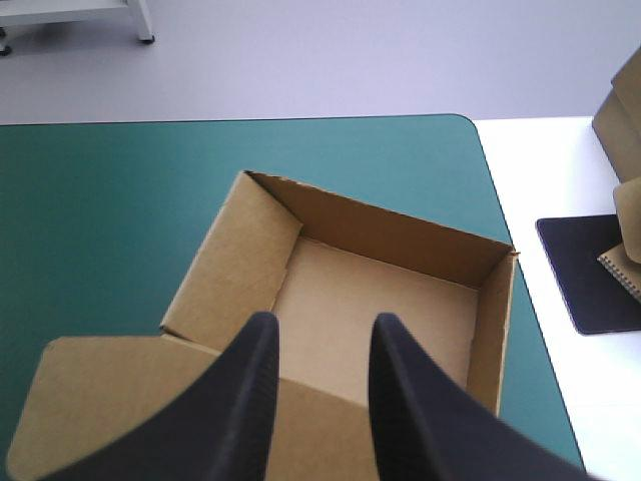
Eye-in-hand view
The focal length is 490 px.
**Is it the point at x=463, y=26 or the brown box at x=386, y=300 that's farther from the camera?**
point at x=463, y=26

**What is the depth value of the point at x=611, y=425? (in inches) Round it.**
19

**Compared to the point at x=499, y=349, how much farther from the lens is the point at x=625, y=263? (in inches) Round it.**
7

**What's the distance between the brown box at x=386, y=300 and the point at x=625, y=263? (in inches) Round it.**
11

**How far away does the point at x=342, y=203 sit from the point where this was shot? (in inches) Round it.**
20

**So how far away from us is the point at x=634, y=362 in this picture? (in inches) Round it.**
21

**What's the camera's distance to the point at x=346, y=294? (in inches) Round it.**
22

